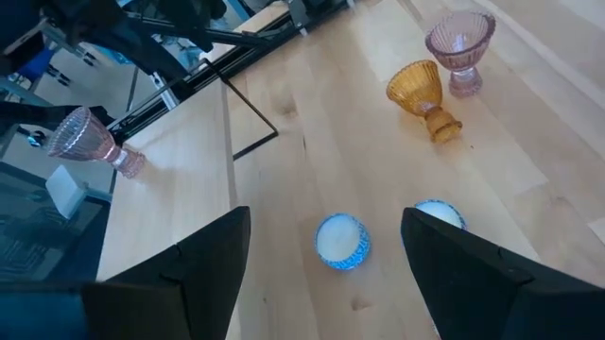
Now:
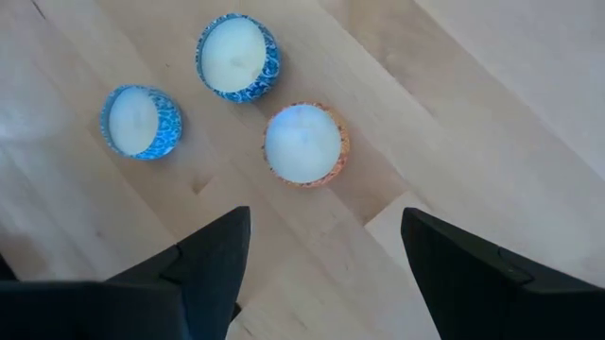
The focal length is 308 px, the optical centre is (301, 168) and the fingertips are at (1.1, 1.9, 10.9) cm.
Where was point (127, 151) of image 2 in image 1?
[324, 256]
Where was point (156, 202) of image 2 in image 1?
[319, 300]
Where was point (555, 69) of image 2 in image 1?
out of view
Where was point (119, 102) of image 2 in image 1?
[334, 221]
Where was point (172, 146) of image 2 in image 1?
[354, 266]
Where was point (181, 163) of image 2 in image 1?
[351, 281]
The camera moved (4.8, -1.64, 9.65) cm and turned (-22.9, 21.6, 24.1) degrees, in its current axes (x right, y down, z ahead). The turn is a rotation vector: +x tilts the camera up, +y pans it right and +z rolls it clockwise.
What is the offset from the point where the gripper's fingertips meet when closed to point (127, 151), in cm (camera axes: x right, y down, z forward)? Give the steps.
Match in image 1: (324, 256)
Lens distortion: small
Corrected for the turn = (324, 256) rotated by (22.9, -21.6, -24.1) degrees = (216, 141)
Shift in x = 216 - 127 = 89 px
Pixels from centre = 216 - 301 = -85 px
Depth = (focal length × move right - pixels from centre × move ahead) / shift = (308 × 4.8 - (-85) × 9.65) / 89 = (1478.4 - (-820.25)) / 89 = 2298.65 / 89 = 25.8 cm
Right of the camera = (x - centre x) × depth / focal length = (127 - 301) × 25.8 / 308 = -14.6 cm
Down from the camera = (y - centre y) × depth / focal length = (151 - 168) × 25.8 / 308 = -1.4 cm
From the fingertips = (right, down, depth) - fingertips = (-14.6, -1.4, 25.8) - (1.1, 1.9, 10.9) = (-15.7, -3.3, 14.9) cm
Between the fingers? no
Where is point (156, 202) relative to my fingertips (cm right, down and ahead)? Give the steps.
Match in image 1: (319, 300)
Lens distortion: small
Corrected for the turn = (319, 300) rotated by (22.9, -21.6, -24.1) degrees = (230, 180)
Shift in x = 230 - 156 = 74 px
Pixels from centre = 230 - 301 = -71 px
Depth = (focal length × move right - pixels from centre × move ahead) / shift = (308 × 4.8 - (-71) × 9.65) / 74 = (1478.4 - (-685.15)) / 74 = 2163.55 / 74 = 29.2 cm
Right of the camera = (x - centre x) × depth / focal length = (156 - 301) × 29.2 / 308 = -13.7 cm
Down from the camera = (y - centre y) × depth / focal length = (202 - 168) × 29.2 / 308 = 3.2 cm
From the fingertips = (right, down, depth) - fingertips = (-13.7, 3.2, 29.2) - (1.1, 1.9, 10.9) = (-14.8, 1.3, 18.3) cm
Between the fingers? no
